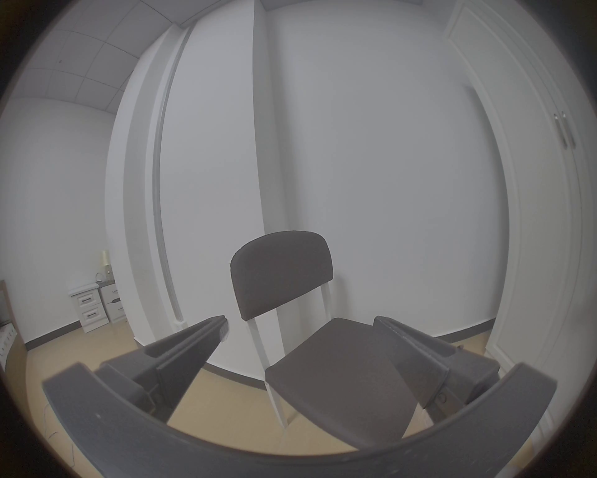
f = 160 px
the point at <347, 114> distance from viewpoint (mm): 661
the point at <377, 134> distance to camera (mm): 645
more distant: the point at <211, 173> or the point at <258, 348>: point at <211, 173>
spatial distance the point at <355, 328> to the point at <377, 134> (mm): 853
